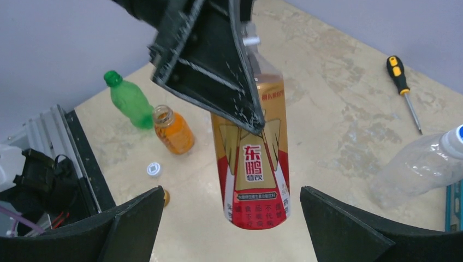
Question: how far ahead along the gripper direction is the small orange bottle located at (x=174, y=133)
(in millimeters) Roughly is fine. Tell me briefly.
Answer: 254 mm.

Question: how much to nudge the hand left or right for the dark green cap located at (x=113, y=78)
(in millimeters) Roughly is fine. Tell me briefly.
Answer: I'd say 225 mm to the left.

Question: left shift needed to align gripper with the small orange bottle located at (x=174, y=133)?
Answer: Yep.

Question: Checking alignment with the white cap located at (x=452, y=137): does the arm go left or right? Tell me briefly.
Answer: Looks like right.

